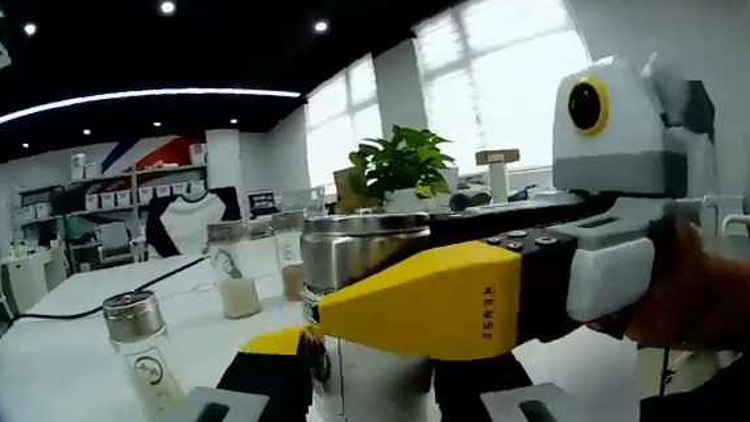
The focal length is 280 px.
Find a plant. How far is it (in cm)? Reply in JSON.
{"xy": [398, 160], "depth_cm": 97.0}
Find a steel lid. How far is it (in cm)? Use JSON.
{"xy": [364, 244], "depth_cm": 7.4}
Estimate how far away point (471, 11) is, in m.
2.181
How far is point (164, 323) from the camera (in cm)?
12.9
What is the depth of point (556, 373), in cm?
13.0
